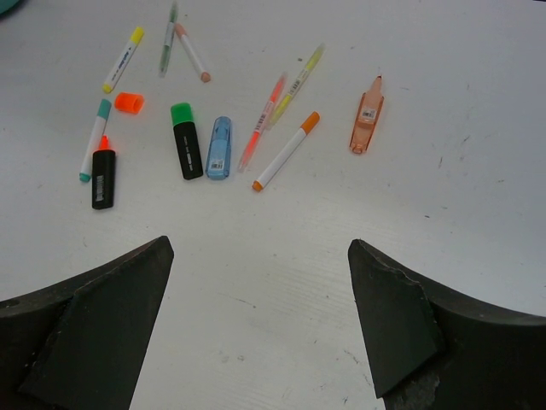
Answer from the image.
How far is the spot at 228,204 from where the picture was taken? Reply in plain English. About 14.9 inches.
How far is the spot at 17,53 from where the picture was taken? Reply in plain English. About 20.6 inches.
How far is the spot at 484,391 from where the picture was taken? Reply in plain English. About 2.4 inches.
How far is the spot at 69,163 from where the picture was taken? Reply in plain English. About 16.8 inches.
How far is the spot at 1,170 from where the picture was taken? Reply in plain English. About 17.1 inches.
